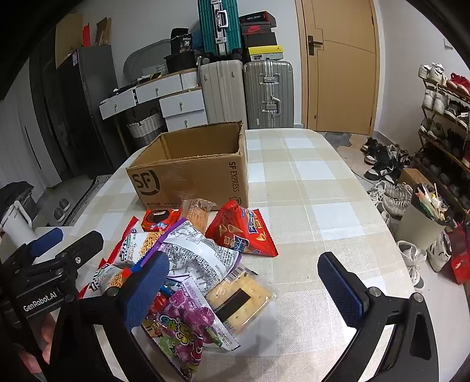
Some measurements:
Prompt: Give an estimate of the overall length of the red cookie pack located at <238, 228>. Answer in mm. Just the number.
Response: 92

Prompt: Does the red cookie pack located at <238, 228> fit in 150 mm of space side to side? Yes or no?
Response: yes

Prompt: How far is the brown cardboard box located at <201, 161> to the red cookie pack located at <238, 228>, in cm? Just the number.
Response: 12.0

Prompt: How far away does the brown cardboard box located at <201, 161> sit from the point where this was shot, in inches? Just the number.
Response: 10.6

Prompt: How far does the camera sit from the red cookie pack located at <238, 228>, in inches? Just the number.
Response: 9.1

